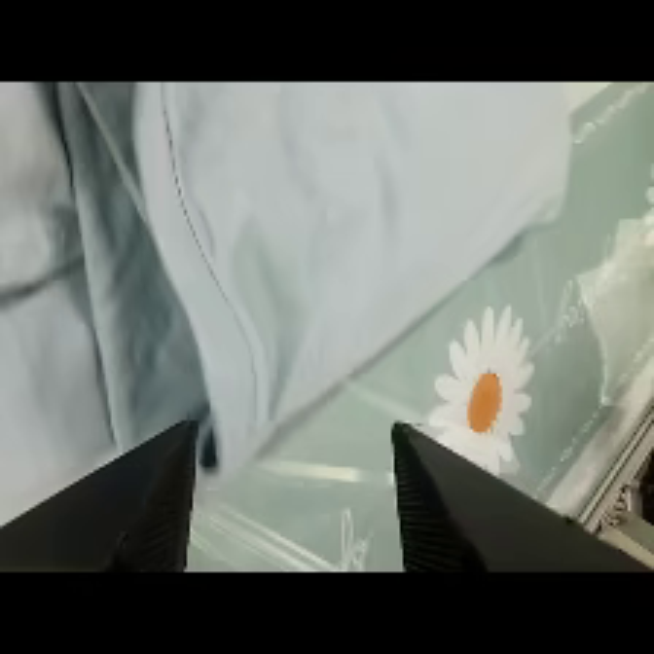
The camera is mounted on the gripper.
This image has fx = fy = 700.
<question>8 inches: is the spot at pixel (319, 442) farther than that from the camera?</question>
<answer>yes</answer>
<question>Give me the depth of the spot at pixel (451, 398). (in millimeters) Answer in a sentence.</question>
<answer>From where the picture was taken, the spot at pixel (451, 398) is about 409 millimeters away.</answer>
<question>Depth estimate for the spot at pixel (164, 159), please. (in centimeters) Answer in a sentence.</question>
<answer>The estimated depth of the spot at pixel (164, 159) from the camera is 25.2 centimeters.</answer>
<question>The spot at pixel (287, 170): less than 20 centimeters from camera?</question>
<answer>no</answer>
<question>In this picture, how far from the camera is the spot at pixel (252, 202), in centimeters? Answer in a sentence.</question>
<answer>In this image, the depth of the spot at pixel (252, 202) is roughly 28.3 centimeters.</answer>
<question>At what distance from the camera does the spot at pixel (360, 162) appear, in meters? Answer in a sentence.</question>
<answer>The range from the camera to the spot at pixel (360, 162) is 0.324 meters.</answer>
